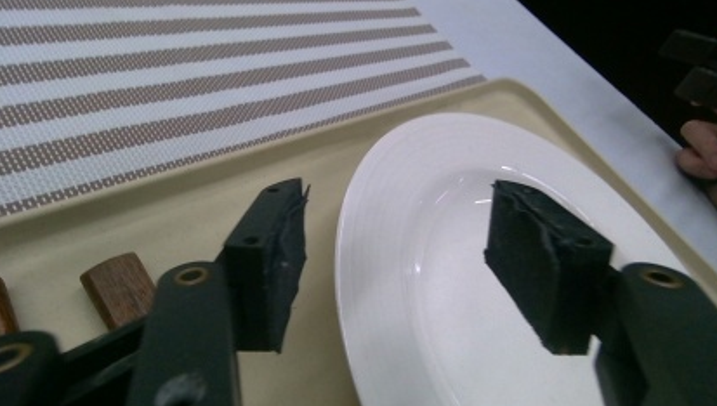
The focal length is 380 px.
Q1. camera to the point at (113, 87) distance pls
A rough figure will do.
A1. 16 centimetres

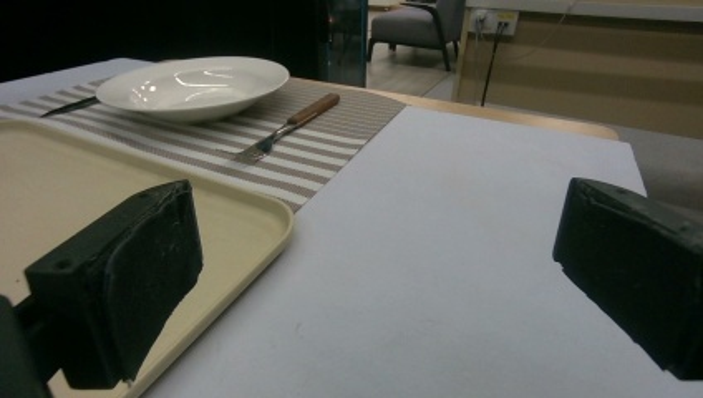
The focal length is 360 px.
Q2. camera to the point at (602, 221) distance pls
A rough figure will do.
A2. 7 centimetres

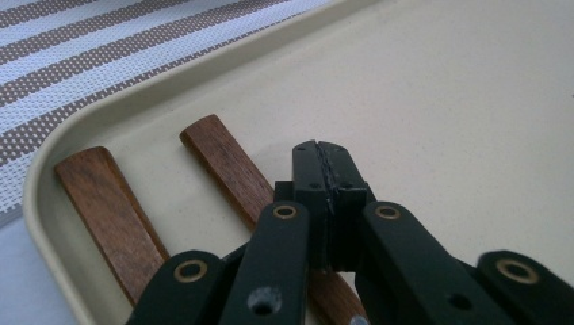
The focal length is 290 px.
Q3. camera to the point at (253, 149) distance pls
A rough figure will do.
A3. 12 centimetres

